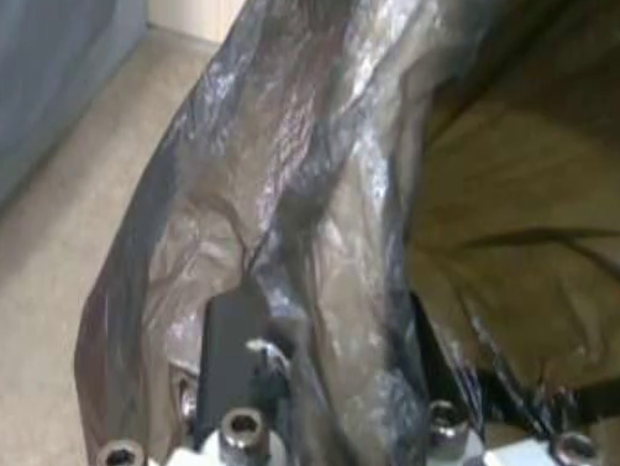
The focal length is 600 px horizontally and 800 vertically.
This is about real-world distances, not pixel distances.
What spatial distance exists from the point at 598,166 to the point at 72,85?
0.665 meters

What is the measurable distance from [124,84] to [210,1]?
0.165m

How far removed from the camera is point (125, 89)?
0.868m

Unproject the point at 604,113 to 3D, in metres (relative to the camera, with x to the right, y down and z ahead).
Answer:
(0.098, -0.030, 0.222)

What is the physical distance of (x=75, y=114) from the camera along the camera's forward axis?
79.1cm

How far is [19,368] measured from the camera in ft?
1.786

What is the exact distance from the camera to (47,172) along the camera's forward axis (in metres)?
0.735

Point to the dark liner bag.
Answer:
(325,211)

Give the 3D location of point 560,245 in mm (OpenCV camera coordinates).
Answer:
(90, 4, 237)

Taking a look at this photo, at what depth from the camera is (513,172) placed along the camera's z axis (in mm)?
232

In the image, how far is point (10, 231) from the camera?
2.162ft

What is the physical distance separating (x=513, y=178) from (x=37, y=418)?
1.469ft

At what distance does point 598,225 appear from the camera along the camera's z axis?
0.768 ft

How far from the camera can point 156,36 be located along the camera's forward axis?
971 mm
